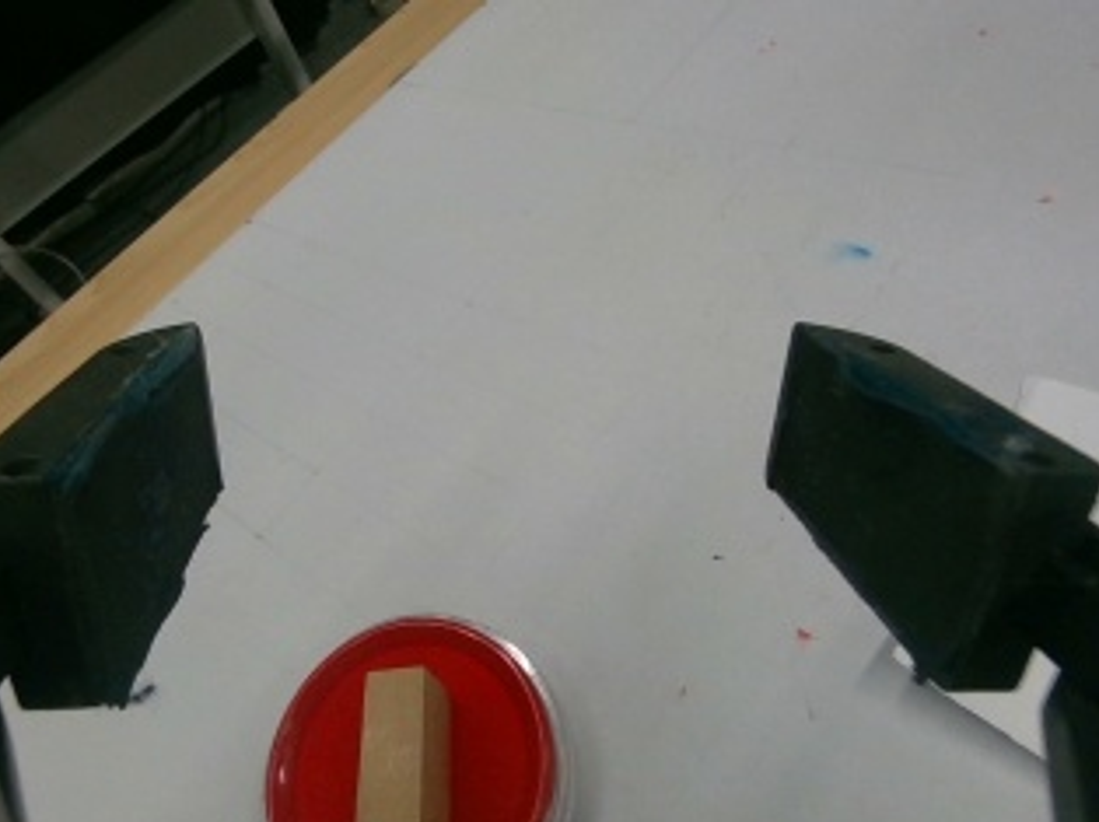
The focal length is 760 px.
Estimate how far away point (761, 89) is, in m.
0.324
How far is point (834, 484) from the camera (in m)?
0.093
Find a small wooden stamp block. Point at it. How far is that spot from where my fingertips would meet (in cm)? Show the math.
Where the fingertips would meet: at (489, 387), depth ≈ 10.8 cm
Small wooden stamp block: at (400, 750), depth ≈ 16.8 cm
Ahead = object depth - fingertip depth = 16.8 - 10.8 = 6.0 cm
Right of the fingertips ≈ -1.7 cm
Down from the fingertips ≈ 7.8 cm
Straight-line distance = √(ahead² + right² + down²) = √(6.0² + (-1.7)² + 7.8²) = 10.0 cm
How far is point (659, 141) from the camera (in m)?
0.325
